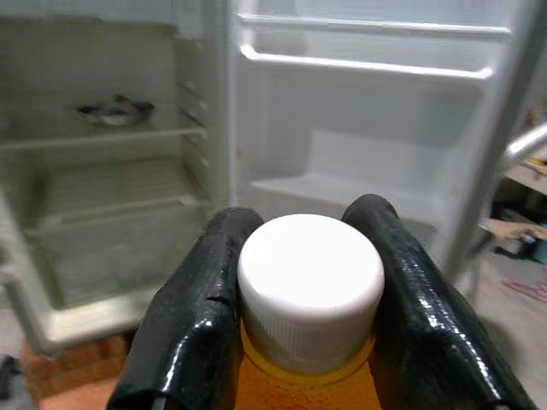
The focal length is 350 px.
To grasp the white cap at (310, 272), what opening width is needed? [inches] 1 inch.
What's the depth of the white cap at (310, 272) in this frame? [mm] 64 millimetres.
